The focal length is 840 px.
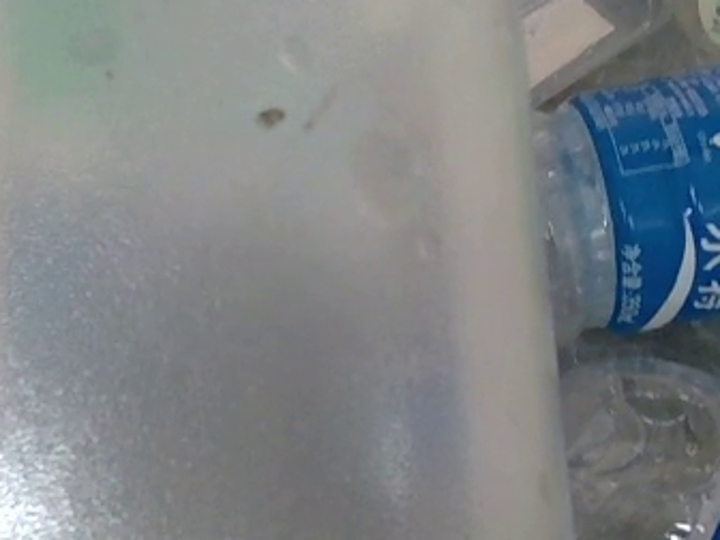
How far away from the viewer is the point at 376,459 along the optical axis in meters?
0.063

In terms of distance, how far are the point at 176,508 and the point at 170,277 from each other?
0.056ft

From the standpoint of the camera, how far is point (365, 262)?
6.5 cm

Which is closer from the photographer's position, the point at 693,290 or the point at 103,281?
the point at 103,281

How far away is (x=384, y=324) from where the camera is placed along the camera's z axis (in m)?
0.065

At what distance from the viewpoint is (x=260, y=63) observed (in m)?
0.066

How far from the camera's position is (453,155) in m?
0.069

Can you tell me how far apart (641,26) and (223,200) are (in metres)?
0.250

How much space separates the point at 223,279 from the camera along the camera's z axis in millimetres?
63

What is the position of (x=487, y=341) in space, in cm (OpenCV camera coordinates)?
(1.0, 0.6, 6.7)

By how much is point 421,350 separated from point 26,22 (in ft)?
0.130

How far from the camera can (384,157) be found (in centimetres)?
6.7

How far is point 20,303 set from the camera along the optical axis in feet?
0.196

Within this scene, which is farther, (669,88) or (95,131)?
(669,88)

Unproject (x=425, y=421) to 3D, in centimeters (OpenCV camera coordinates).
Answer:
(0.5, 1.1, 6.4)
